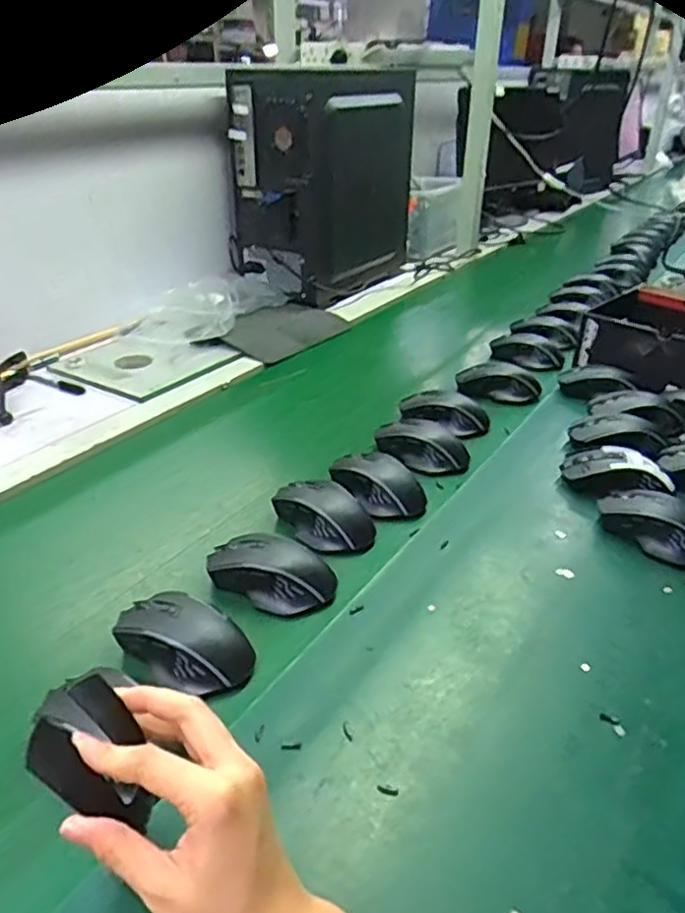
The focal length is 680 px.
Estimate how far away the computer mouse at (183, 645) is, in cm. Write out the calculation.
Opposite edges: (118, 646), (252, 646)
True span ≈ 10.5 cm
Span in the image = 252 − 118 = 134 px
Depth = focal length × true span ÷ span in the image = 680 × 10.5 ÷ 134 = 53.3 cm
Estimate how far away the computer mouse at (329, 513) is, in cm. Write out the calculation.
Opposite edges: (290, 483), (361, 553)
True span ≈ 10.0 cm
Span in the image = √((361 − 290)² + (553 − 483)²) = 100 px
Depth = focal length × true span ÷ span in the image = 680 × 10.0 ÷ 100 = 68.0 cm
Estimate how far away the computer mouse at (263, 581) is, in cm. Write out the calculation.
Opposite edges: (217, 546), (328, 605)
True span ≈ 11.2 cm
Span in the image = √((328 − 217)² + (605 − 546)²) = 126 px
Depth = focal length × true span ÷ span in the image = 680 × 11.2 ÷ 126 = 60.4 cm
